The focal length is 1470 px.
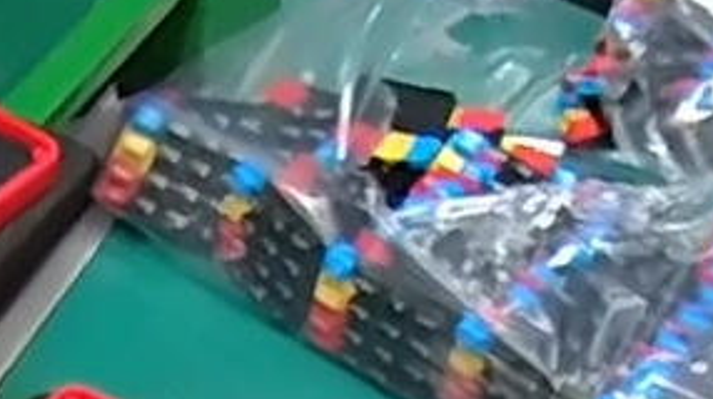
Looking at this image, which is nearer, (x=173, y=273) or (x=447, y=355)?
(x=447, y=355)

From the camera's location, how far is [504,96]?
696mm

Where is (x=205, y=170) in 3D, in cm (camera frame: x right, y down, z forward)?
(-6.0, -1.1, 57.6)

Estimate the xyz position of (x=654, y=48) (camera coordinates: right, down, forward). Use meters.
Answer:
(0.131, -0.067, 0.656)

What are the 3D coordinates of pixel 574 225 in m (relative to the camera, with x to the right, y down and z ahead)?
(0.082, 0.010, 0.561)

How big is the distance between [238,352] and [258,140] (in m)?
0.090

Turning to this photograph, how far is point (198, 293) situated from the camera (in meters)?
0.575

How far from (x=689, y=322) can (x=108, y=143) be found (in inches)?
9.27

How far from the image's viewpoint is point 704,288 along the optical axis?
54.1 centimetres

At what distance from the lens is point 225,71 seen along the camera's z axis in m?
0.608

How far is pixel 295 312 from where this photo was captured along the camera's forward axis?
0.546m

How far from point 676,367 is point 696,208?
9.4cm

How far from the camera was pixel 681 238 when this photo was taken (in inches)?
22.13

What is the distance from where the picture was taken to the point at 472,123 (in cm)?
63.6

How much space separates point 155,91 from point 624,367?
0.219 meters

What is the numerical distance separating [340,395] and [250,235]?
0.068m

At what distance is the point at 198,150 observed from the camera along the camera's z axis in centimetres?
57.5

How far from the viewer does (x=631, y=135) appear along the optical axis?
0.634m

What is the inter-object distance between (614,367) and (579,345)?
1.4cm
